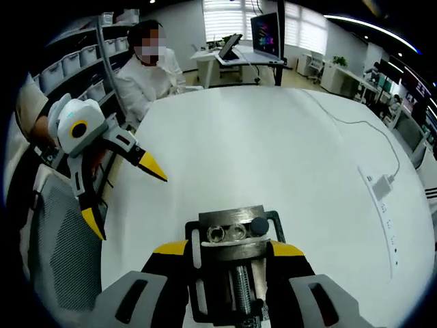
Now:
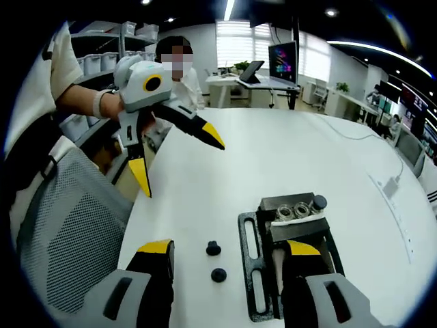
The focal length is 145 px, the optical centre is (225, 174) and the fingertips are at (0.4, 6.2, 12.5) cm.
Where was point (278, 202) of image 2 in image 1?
[215, 219]
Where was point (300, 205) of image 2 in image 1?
[238, 226]
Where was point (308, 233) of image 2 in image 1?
[242, 257]
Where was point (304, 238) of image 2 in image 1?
[238, 261]
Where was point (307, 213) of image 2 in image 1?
[245, 235]
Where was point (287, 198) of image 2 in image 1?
[229, 214]
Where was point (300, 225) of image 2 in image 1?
[233, 248]
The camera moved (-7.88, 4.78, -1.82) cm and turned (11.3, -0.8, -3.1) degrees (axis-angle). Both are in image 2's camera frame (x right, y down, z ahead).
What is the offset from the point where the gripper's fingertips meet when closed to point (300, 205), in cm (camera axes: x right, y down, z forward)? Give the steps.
In image 1: (238, 226)
Lens distortion: too large to triangulate
Depth ≈ 15.7 cm
Right of the camera ≈ 9.2 cm
Down from the camera ≈ 3.8 cm
Offset = (right, down, depth) - fingertips = (9.2, 3.8, 15.7) - (0.4, 6.2, 12.5) = (8.8, -2.4, 3.2) cm
If I closed now, would that point be between the fingertips? no
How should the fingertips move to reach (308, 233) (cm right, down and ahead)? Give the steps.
In image 1: (242, 257)
Lens distortion: noticeable, but triangulation still works here
With the camera's turn undone = (242, 257) rotated by (-11.3, 0.8, 3.1) degrees = (241, 302)
Shift in y = 302 - 233 = 69 px
Pixels from centre = 302 - 174 = 128 px
Depth = (focal length * move down - pixels from centre * move ahead) / shift = (145 * 4.78 - 128 * (-1.82)) / 69 = (693.1 - (-232.96)) / 69 = 926.06 / 69 = 13.4 cm
Right of the camera ≈ 9.3 cm
Down from the camera ≈ 6.7 cm
Offset = (right, down, depth) - fingertips = (9.3, 6.7, 13.4) - (0.4, 6.2, 12.5) = (8.9, 0.5, 0.9) cm
If I closed now, would that point be between the fingertips? no
